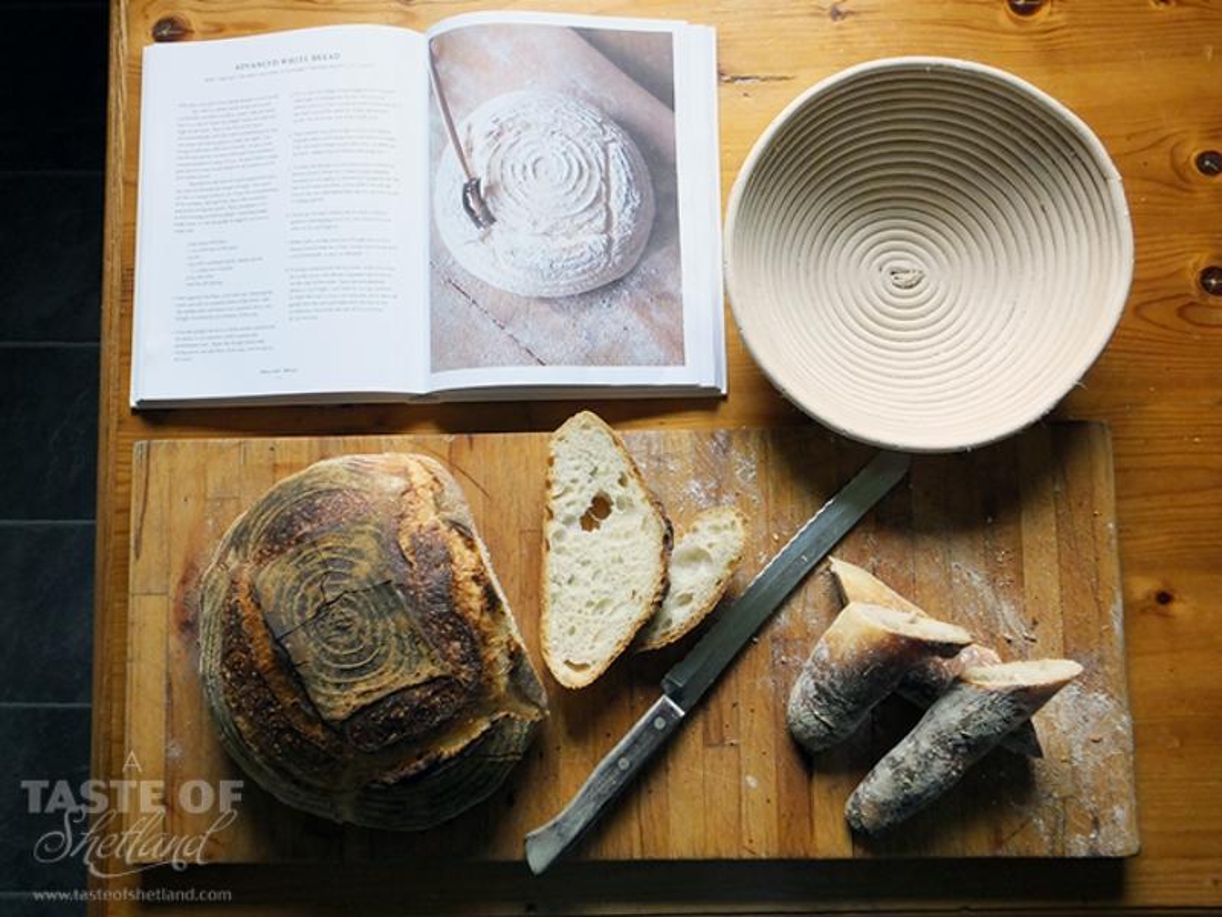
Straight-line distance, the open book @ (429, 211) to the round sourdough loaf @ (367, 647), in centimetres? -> About 30.1 cm.
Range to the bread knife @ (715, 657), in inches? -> About 37.5 in.
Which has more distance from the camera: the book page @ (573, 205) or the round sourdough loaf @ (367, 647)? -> The book page.
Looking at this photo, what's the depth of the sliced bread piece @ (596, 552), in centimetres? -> About 95.1 cm.
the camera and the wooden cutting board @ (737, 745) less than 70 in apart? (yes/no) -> Yes.
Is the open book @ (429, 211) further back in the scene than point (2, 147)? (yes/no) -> No.
